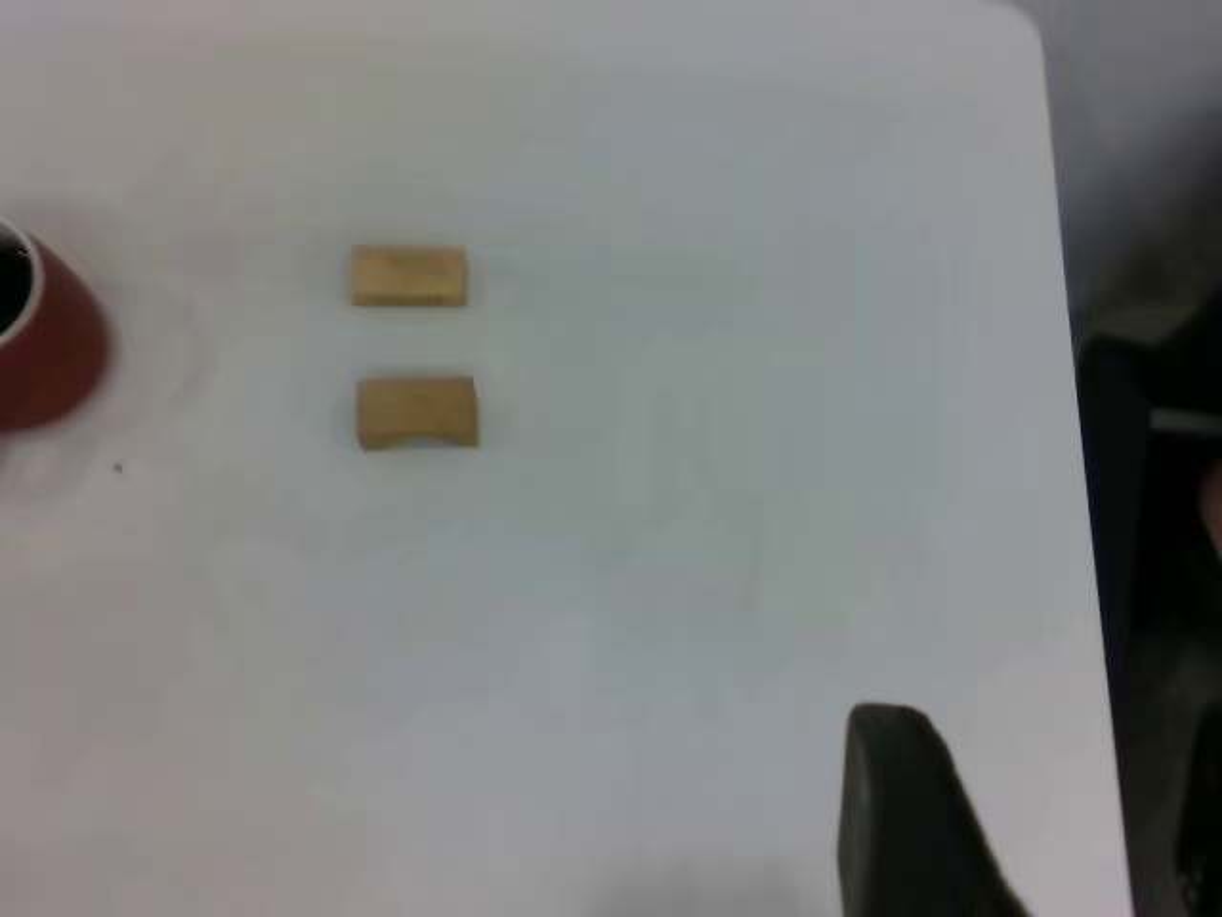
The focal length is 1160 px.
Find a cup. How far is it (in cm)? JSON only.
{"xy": [41, 344], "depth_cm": 55.4}
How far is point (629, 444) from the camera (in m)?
0.63
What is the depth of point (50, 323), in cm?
55.4
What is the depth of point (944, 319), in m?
0.67
